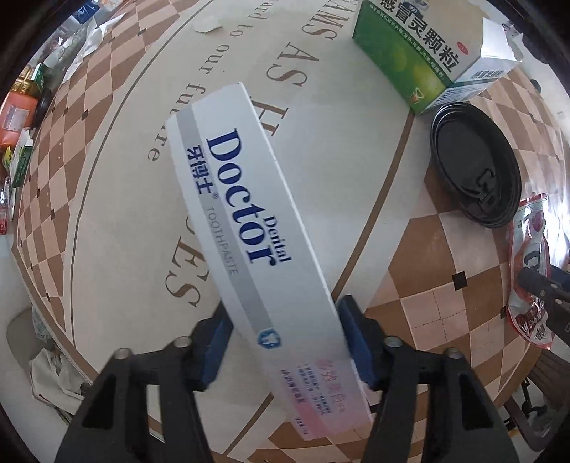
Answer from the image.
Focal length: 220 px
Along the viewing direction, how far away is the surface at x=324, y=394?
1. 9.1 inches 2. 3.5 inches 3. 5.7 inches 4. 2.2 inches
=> 2
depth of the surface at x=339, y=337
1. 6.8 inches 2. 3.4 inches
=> 2
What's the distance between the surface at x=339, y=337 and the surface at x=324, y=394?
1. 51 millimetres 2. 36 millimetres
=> 2
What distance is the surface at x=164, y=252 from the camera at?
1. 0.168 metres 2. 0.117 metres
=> 2
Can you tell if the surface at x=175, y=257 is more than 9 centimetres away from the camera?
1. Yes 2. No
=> 1
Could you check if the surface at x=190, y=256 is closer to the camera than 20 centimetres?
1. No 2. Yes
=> 2
